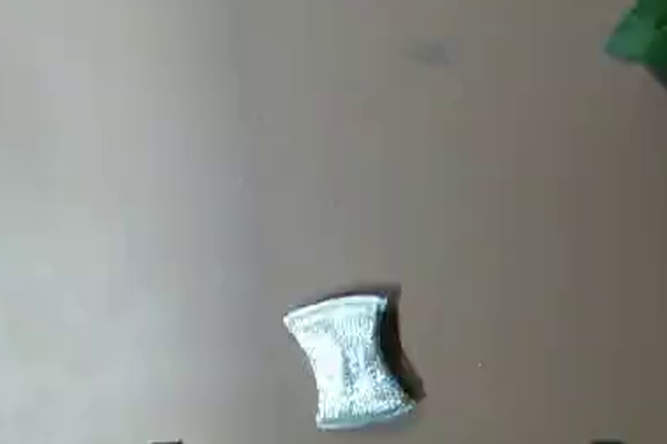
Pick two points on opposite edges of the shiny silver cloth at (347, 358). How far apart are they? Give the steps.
Physical span ≈ 12.0 cm
Opposite edges: (332, 298), (365, 425)
Span in pixels = sqrt((365 - 332)^2 + (425 - 298)^2) = 131 px
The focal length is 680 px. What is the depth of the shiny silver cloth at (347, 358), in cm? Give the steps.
Depth = focal length * physical span / span in pixels = 680 * 12.0 / 131 = 62.3 cm
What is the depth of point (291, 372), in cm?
63.3
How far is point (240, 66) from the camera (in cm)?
60.5
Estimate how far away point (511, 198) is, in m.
0.612
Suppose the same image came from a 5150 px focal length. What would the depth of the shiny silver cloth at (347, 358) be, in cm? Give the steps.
Depth = focal length * physical span / span in pixels = 5150 * 12.0 / 131 = 471.8 cm
